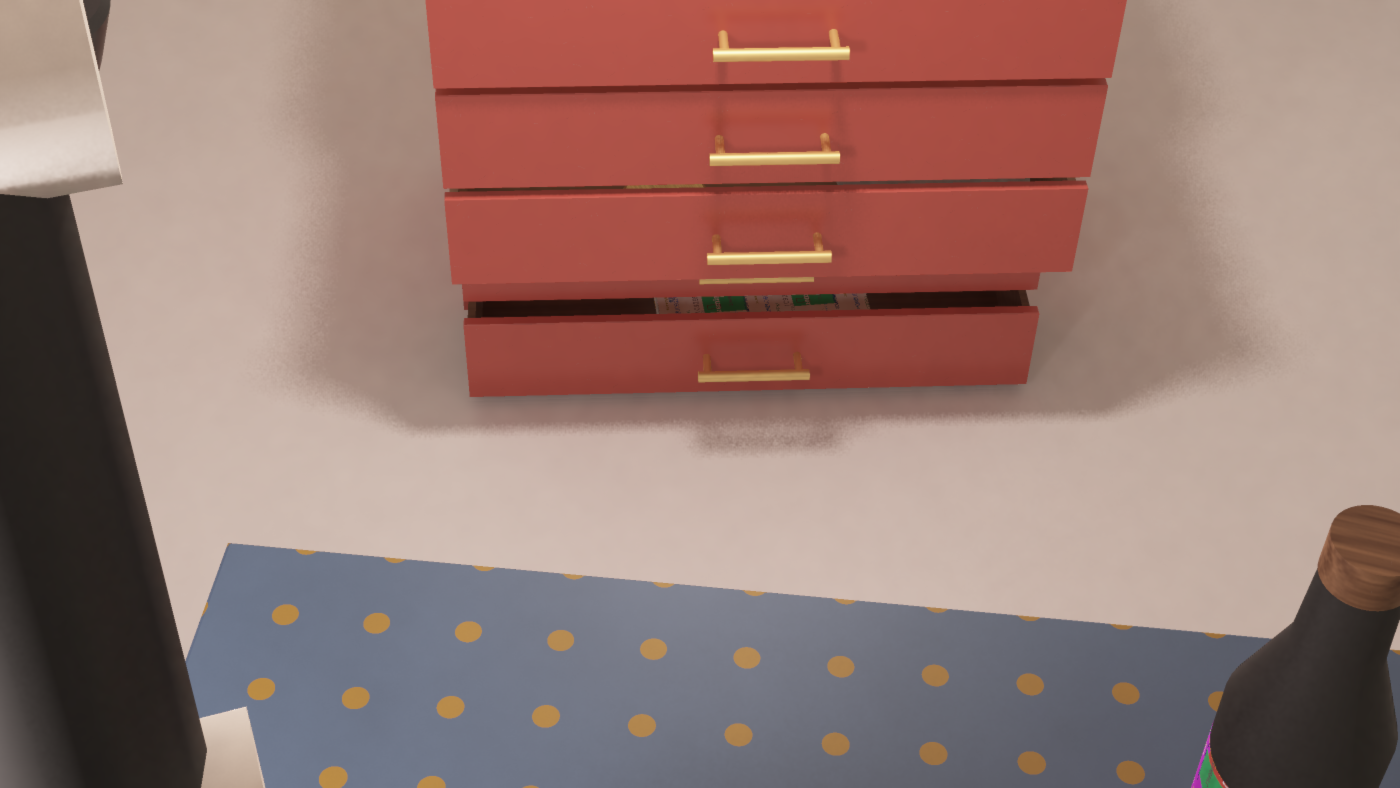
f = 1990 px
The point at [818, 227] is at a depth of 1.83 m.
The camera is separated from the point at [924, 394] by 2.09 m.
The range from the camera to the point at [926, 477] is 2.01 m.
